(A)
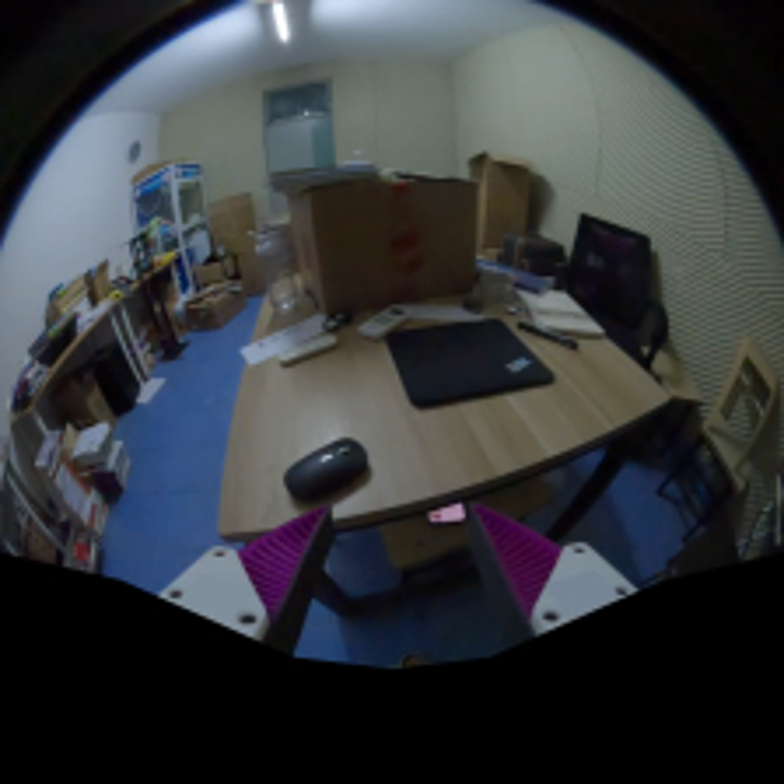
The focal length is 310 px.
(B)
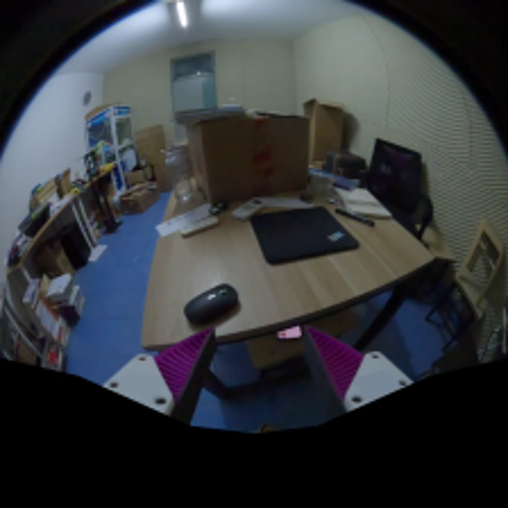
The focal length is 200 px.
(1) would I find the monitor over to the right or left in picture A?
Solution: Right.
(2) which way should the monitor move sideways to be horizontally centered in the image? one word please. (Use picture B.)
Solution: Left.
